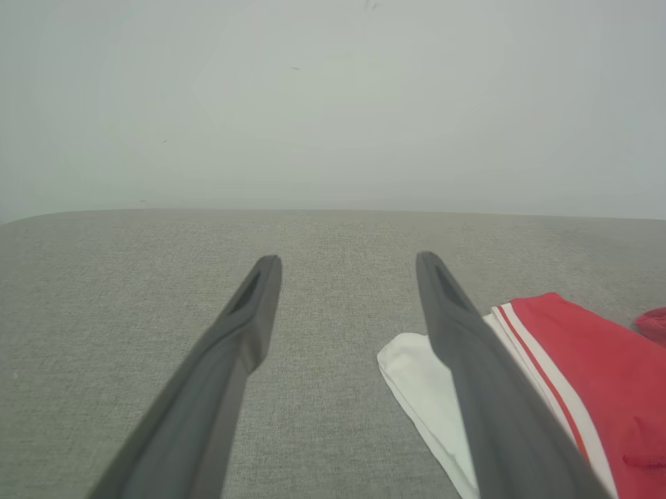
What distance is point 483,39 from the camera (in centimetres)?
49.6

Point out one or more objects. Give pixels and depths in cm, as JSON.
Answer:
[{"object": "garment", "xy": [630, 387], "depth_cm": 20.0}]

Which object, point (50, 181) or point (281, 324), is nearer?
point (281, 324)

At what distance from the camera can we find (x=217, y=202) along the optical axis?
62.7cm

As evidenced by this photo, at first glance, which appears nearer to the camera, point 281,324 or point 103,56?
point 281,324

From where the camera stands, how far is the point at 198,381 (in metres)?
0.07

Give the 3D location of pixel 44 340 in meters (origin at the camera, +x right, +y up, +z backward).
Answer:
(-0.212, -0.067, -0.264)

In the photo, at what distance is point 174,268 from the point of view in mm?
336

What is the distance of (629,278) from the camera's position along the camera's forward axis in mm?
338

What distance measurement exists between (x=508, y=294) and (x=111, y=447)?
0.32 metres

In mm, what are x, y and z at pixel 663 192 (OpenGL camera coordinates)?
(718, 124, -656)

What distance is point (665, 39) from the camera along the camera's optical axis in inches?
19.56

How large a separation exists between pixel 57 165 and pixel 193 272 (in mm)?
439

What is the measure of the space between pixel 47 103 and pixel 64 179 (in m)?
0.12

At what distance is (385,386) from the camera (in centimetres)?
23.2

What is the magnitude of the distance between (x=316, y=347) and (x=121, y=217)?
327 mm

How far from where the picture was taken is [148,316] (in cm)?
28.3

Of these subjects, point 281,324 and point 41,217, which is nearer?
point 281,324
